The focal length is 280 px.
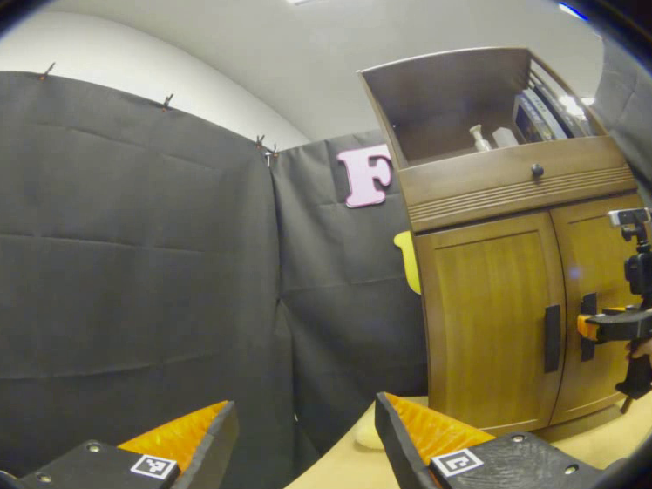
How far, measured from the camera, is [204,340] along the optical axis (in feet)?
3.141

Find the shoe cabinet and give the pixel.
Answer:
[512, 292]

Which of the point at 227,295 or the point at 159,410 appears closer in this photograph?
the point at 159,410

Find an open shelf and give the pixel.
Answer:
(469,109)

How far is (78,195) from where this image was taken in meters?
0.700

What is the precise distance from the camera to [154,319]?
0.833 metres

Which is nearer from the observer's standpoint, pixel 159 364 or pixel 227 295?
pixel 159 364

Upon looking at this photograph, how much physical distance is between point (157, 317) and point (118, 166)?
0.717 metres

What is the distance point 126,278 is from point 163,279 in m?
0.150

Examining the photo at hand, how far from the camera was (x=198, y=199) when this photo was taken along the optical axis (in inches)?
46.08

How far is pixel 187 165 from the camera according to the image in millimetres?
1179

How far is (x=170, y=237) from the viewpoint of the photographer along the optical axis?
0.998 metres

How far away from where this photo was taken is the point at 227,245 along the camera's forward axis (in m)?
1.215

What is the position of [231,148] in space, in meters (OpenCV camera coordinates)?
(-0.532, -0.639, 1.462)

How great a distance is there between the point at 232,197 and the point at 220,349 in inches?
32.78

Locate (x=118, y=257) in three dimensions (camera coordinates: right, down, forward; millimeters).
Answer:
(-737, 40, 794)

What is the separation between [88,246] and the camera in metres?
0.704

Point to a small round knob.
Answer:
(536, 170)

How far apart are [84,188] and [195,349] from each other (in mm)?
833

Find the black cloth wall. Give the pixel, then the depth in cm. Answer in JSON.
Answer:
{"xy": [92, 258], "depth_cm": 70.9}
